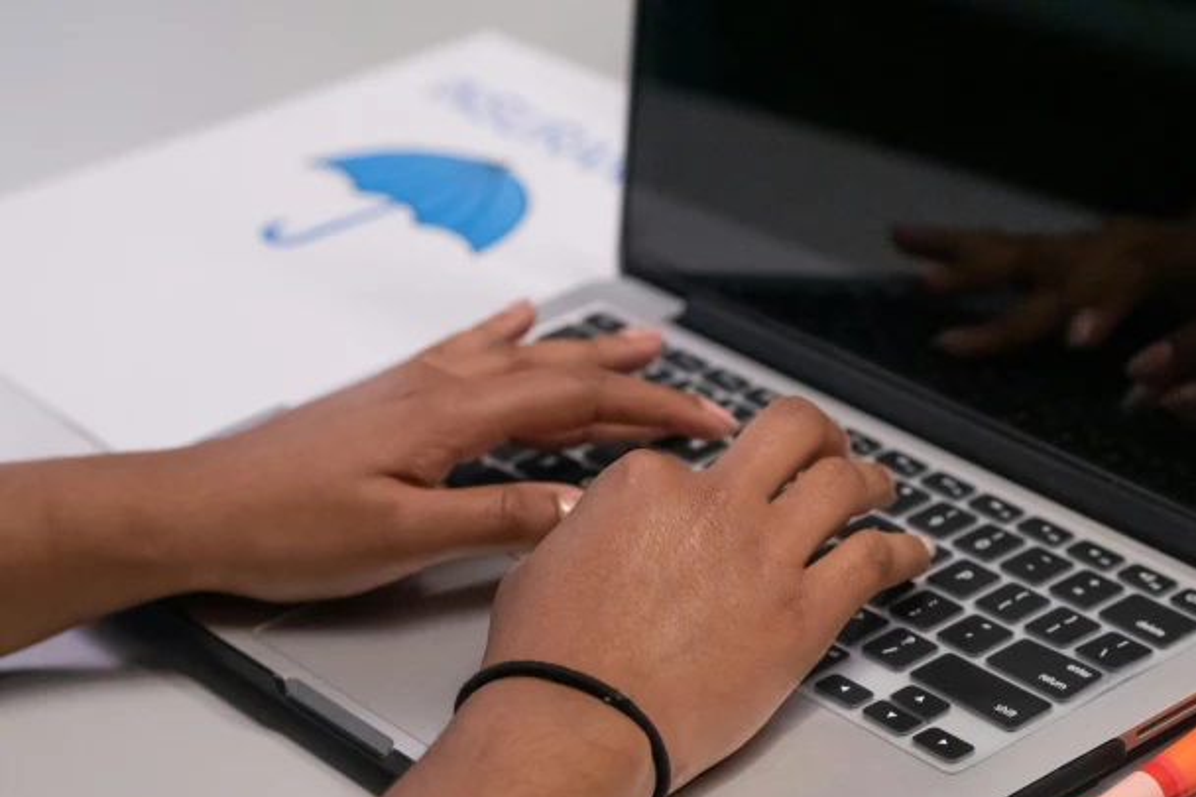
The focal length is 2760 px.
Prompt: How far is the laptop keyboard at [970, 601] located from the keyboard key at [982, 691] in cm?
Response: 4.8

